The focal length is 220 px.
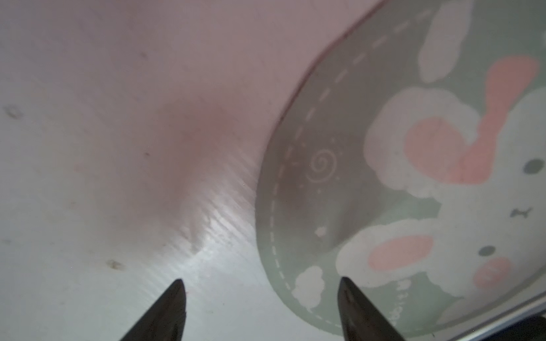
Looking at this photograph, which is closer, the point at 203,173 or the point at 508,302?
the point at 203,173

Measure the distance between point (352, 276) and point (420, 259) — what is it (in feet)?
0.124

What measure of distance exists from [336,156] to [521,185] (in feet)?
0.315

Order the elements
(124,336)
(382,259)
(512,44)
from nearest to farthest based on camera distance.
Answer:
(124,336)
(512,44)
(382,259)

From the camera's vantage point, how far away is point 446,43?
8.3 centimetres

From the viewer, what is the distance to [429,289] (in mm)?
136

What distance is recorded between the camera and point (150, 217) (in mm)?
99

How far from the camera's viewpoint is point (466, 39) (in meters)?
0.084

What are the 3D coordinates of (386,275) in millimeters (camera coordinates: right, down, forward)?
(63, 54, 128)

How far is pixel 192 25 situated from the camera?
0.236 ft

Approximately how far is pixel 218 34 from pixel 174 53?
1.6cm

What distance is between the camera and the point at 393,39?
0.264 ft

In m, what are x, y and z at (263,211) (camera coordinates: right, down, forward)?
(-0.005, 0.017, 0.103)

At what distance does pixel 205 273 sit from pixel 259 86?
90 millimetres

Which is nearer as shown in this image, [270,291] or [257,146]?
[257,146]

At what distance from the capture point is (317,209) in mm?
105

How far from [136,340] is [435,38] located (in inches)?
5.32

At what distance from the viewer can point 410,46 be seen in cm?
8.2

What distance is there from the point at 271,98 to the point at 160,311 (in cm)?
7.9

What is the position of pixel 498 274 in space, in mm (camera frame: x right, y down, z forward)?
(133, 57, 139)

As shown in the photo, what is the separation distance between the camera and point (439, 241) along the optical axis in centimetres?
12.2

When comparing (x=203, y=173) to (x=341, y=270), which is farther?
(x=341, y=270)

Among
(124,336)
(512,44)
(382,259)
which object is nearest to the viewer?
(124,336)
